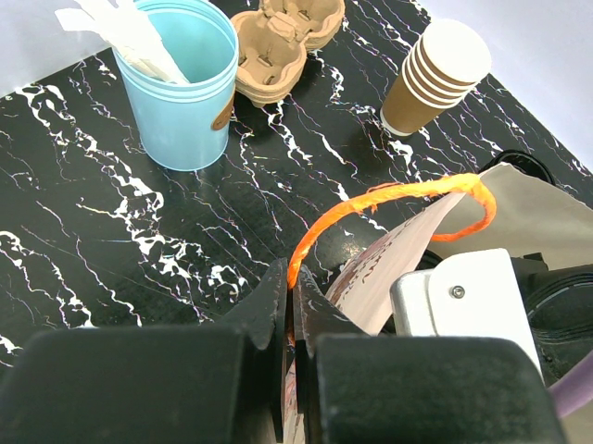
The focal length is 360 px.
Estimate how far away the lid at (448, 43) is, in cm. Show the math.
Actual size ≈ 8.5 cm
Endpoints: (428, 27), (485, 74)
Apparent size = √((485 − 428)² + (74 − 27)²) = 74 px
Depth = focal length × actual size ÷ apparent size = 360 × 8.5 ÷ 74 = 41.4 cm
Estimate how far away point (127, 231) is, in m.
0.40
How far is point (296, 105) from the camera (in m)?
0.51
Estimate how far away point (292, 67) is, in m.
0.44
